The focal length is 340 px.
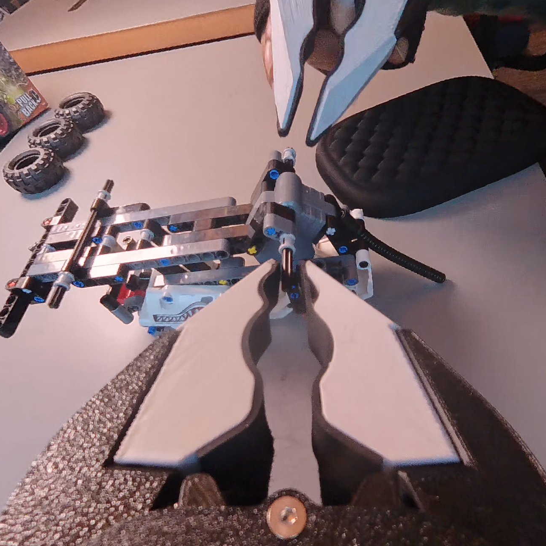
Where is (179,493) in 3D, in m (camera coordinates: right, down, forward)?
(-0.016, 0.039, 0.059)

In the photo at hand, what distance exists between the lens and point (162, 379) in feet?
0.266

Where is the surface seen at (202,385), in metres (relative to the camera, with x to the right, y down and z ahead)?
(-0.016, 0.027, 0.079)

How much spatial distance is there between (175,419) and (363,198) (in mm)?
225

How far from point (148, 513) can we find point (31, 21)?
35.83 inches

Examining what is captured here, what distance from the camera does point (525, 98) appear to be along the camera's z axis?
11.01 inches

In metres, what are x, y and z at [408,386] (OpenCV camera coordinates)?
(0.032, 0.027, 0.075)

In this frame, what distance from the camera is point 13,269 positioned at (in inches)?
12.69

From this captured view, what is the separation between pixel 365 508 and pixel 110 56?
71.0 centimetres

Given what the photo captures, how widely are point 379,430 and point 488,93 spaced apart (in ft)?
1.110

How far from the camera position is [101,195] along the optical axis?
21.5 cm

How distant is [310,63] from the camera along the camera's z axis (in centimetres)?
24.7

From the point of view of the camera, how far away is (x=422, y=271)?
8.09 inches

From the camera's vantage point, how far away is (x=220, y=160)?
35.6cm

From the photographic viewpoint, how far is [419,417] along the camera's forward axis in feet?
0.223

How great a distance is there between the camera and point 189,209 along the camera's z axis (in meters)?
0.203
